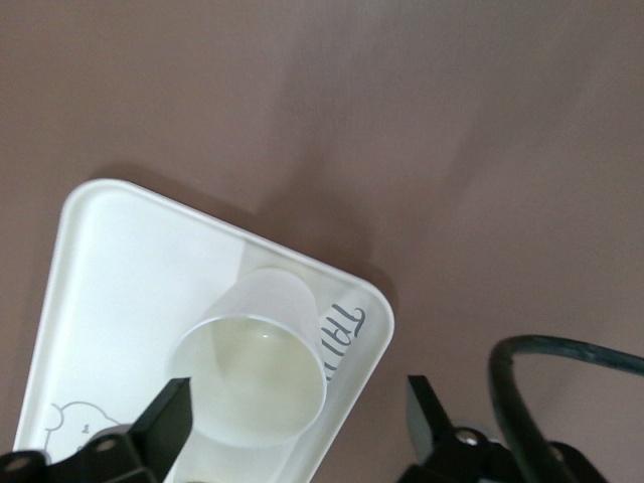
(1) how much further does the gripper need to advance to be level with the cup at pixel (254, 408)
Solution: 3cm
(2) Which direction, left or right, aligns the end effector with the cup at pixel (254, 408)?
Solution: left
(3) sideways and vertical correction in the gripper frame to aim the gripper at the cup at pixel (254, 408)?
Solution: left: 3cm, down: 3cm
